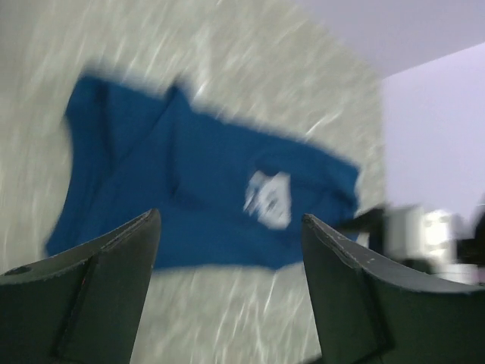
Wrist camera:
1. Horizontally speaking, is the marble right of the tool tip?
Yes
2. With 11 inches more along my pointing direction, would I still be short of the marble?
Yes
